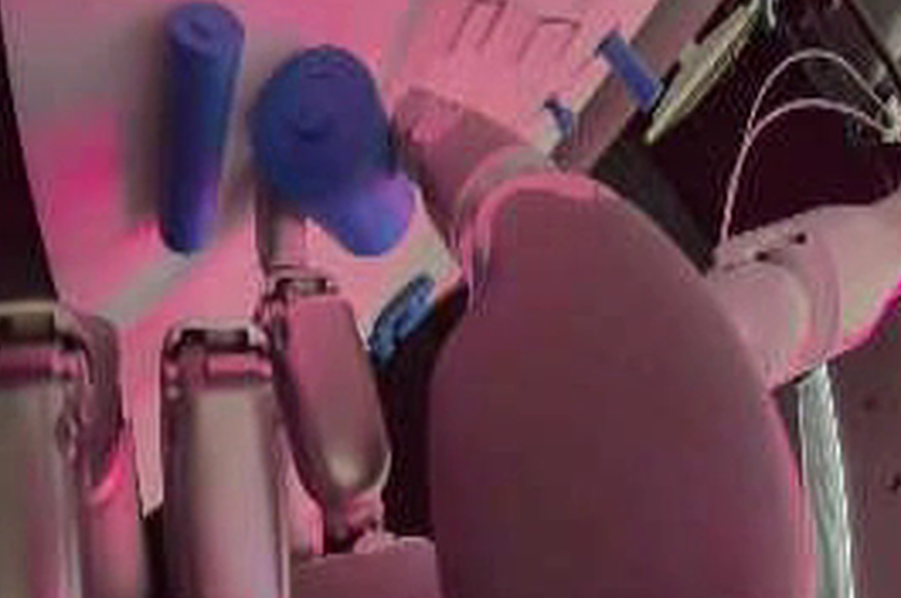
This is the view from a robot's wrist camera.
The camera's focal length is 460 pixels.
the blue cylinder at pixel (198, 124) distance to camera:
8.2cm
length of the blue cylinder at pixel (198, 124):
4.9cm
